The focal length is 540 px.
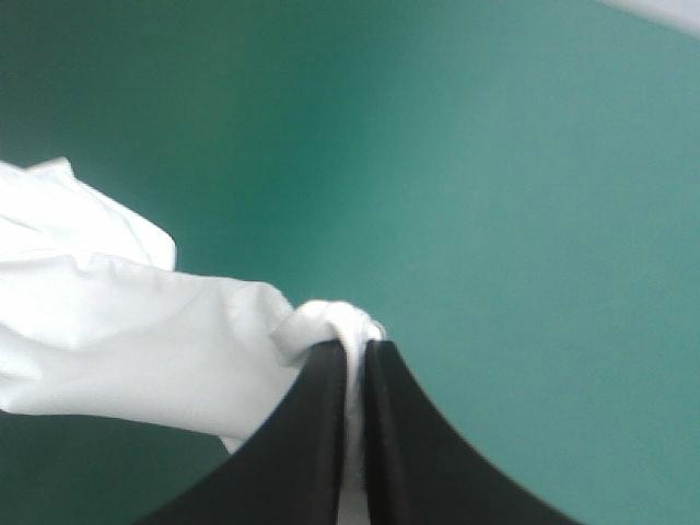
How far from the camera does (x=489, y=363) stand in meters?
0.387

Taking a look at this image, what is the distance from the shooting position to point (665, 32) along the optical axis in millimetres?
450

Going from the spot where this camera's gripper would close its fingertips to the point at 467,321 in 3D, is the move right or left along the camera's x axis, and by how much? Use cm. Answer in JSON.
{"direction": "right", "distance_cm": 8.5}

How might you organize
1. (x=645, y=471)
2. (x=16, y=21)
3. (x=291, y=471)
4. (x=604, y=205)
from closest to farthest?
(x=291, y=471)
(x=645, y=471)
(x=604, y=205)
(x=16, y=21)

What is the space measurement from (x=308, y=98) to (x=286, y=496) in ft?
1.354

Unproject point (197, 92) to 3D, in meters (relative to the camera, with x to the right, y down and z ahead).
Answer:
(-0.127, -0.121, 0.454)

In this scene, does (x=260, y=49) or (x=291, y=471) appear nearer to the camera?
(x=291, y=471)

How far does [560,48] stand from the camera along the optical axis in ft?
1.480

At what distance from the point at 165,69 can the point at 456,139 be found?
0.251 metres

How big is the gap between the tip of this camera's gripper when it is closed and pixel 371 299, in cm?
28.1

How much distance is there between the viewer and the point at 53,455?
0.378 metres

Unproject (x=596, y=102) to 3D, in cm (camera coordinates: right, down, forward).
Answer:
(19.9, -10.8, 43.8)

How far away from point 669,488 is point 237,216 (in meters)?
0.358

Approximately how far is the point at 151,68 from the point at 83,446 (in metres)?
0.301

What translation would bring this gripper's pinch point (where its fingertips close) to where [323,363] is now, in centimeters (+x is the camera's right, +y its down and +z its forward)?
(-0.6, -0.8, -1.8)

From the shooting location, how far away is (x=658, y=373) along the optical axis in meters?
0.381

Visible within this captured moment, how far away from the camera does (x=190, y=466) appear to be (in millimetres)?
372

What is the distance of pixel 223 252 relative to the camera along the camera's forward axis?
16.42 inches

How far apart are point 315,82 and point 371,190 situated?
0.107m

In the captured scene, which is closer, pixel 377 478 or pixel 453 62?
pixel 377 478

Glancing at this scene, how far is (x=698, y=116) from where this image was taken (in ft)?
1.412

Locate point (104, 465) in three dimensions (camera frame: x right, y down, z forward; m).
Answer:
(-0.169, 0.158, 0.376)

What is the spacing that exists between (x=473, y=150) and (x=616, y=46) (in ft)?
0.494

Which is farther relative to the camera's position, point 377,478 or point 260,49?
point 260,49

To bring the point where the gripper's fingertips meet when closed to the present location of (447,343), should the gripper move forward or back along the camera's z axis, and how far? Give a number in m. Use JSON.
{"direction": "forward", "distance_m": 0.269}

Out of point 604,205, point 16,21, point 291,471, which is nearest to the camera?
point 291,471

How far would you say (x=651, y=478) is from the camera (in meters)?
0.363
